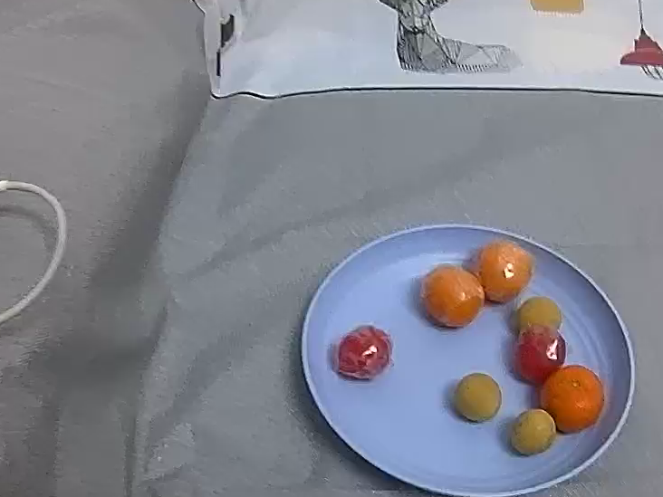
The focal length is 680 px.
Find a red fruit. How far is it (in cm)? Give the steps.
Position in the image: (542, 344)
Opposite edges: (515, 372), (558, 334)
Apparent size = √((558 − 515)² + (372 − 334)²) = 57 px
Physical size ≈ 3.4 cm
Depth = focal length × physical size / apparent size = 680 × 3.4 / 57 = 40.6 cm
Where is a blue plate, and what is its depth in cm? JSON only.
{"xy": [396, 418], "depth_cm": 37.9}
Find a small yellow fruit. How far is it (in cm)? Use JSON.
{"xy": [476, 393], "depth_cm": 36.6}
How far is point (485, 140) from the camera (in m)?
0.536
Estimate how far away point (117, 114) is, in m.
0.375
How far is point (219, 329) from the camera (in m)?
0.426
